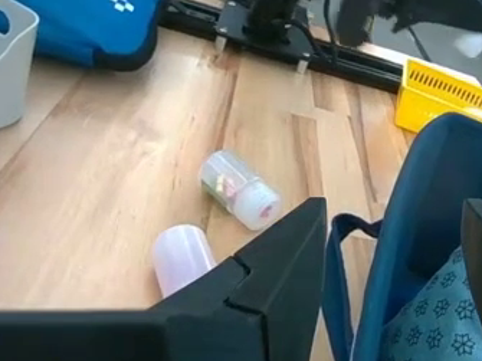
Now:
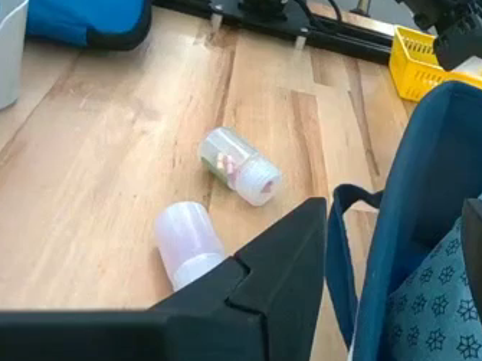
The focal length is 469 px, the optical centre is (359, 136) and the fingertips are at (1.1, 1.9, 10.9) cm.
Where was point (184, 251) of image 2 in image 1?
[180, 275]
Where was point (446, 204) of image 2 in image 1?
[442, 235]
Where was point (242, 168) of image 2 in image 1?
[241, 192]
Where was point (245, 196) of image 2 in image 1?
[243, 220]
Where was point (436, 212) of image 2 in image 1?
[433, 243]
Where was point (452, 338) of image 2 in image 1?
out of view
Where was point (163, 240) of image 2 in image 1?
[160, 263]
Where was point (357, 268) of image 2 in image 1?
[353, 299]
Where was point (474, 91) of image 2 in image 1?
[472, 124]
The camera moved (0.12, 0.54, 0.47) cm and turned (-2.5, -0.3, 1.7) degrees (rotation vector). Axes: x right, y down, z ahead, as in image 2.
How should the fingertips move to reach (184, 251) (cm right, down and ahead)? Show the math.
In image 1: (180, 275)
Lens distortion: small
With the camera's turn undone = (180, 275) rotated by (2.5, 0.3, -1.7) degrees = (189, 258)
Shift in y = 258 - 251 = 7 px, too small to triangulate
Depth ~ 26.5 cm
Right of the camera = (x - centre x) * depth / focal length = (184 - 359) * 26.5 / 469 = -9.9 cm
Down from the camera = (y - centre y) * depth / focal length = (251 - 136) * 26.5 / 469 = 6.5 cm
From the fingertips = (right, down, depth) - fingertips = (-9.9, 6.5, 26.5) - (1.1, 1.9, 10.9) = (-11.0, 4.6, 15.6) cm
Between the fingers? no
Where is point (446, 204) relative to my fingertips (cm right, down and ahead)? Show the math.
In image 1: (442, 235)
Lens distortion: small
With the camera's turn undone = (442, 235) rotated by (2.5, 0.3, -1.7) degrees = (446, 211)
Shift in y = 211 - 204 = 7 px, too small to triangulate
Depth ~ 35.2 cm
Right of the camera = (x - centre x) * depth / focal length = (446 - 359) * 35.2 / 469 = 6.5 cm
Down from the camera = (y - centre y) * depth / focal length = (204 - 136) * 35.2 / 469 = 5.1 cm
From the fingertips = (right, down, depth) - fingertips = (6.5, 5.1, 35.2) - (1.1, 1.9, 10.9) = (5.4, 3.2, 24.3) cm
Between the fingers? no
